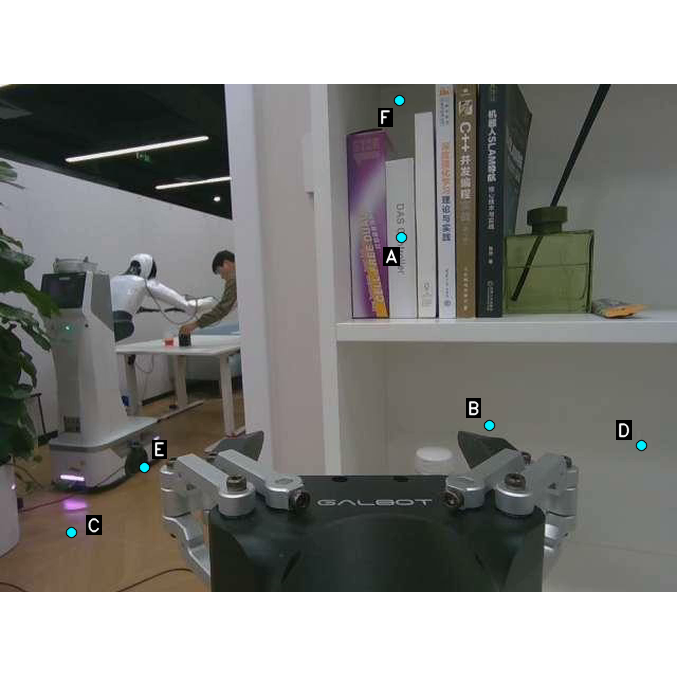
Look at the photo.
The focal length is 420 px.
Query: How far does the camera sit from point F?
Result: 599 millimetres
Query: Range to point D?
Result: 565 millimetres
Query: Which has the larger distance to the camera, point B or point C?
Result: point C
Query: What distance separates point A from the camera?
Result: 449 millimetres
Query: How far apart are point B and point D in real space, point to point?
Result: 199 millimetres
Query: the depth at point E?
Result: 2728 millimetres
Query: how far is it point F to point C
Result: 2386 millimetres
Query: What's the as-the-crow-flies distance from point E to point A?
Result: 2813 millimetres
